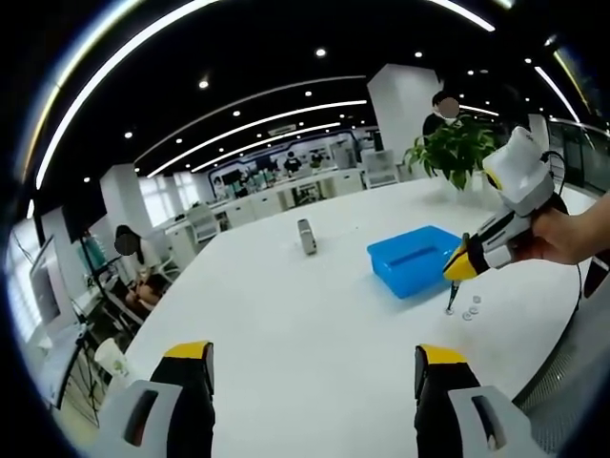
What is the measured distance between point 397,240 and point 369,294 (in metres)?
0.130

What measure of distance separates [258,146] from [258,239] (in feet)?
16.139

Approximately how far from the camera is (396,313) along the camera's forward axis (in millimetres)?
276

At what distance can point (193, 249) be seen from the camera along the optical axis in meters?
2.686

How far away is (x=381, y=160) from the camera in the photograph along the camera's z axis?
2750mm

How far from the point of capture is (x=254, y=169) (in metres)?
4.895

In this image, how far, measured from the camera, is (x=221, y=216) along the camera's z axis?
2.836 metres

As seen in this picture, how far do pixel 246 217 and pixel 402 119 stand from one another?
2.918 m

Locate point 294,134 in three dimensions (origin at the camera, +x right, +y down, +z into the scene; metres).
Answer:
(-0.590, -2.996, 4.649)

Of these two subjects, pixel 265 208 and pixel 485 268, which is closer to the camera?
pixel 485 268

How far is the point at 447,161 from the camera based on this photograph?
1.831 feet

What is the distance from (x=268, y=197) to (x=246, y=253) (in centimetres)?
211.6

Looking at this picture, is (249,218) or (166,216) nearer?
(249,218)

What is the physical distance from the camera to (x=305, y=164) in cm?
491.4

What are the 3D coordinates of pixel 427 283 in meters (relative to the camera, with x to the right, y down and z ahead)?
(0.186, 0.059, 0.299)

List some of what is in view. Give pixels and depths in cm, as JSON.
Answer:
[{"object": "grey adapter", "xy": [305, 236], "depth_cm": 51.6}, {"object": "blue container", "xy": [415, 259], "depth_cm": 38.3}]

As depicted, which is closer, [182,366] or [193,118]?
[182,366]

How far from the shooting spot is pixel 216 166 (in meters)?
4.762
